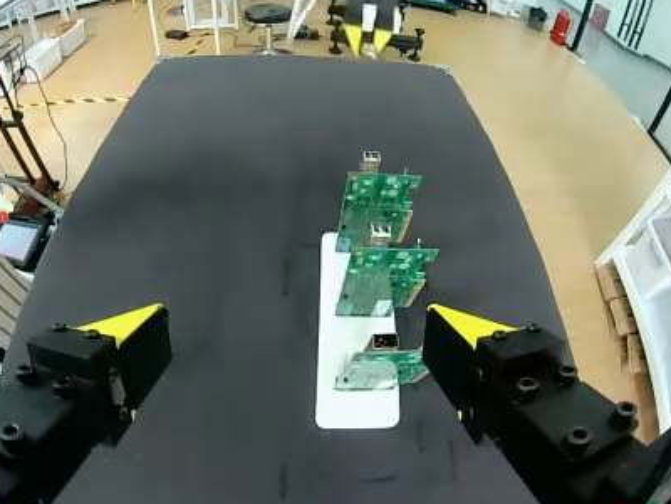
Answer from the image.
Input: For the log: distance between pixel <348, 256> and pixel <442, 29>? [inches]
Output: 127.3 in.
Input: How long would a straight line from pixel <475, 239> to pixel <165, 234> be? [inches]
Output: 15.8 in.
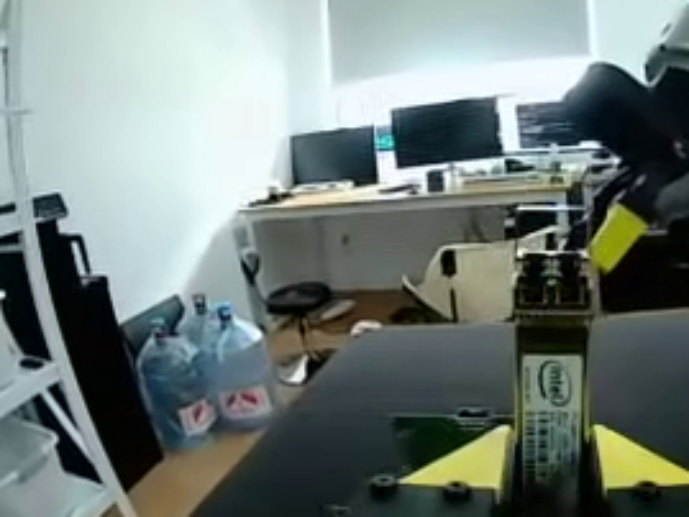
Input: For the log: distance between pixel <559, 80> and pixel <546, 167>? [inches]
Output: 21.9 in.
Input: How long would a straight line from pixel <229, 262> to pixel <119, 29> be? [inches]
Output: 52.9 in.
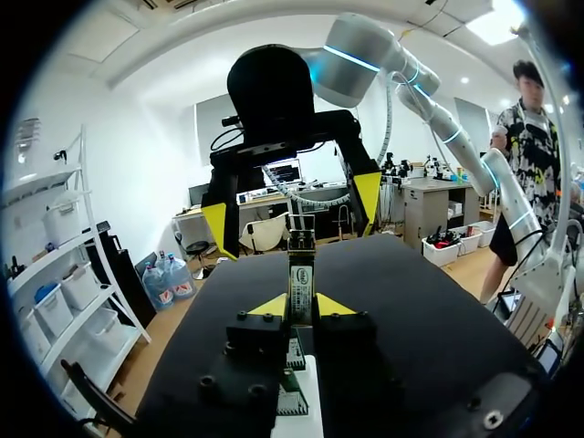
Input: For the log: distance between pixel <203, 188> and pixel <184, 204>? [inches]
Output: 17.1 in.
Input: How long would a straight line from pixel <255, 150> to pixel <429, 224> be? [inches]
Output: 81.0 in.
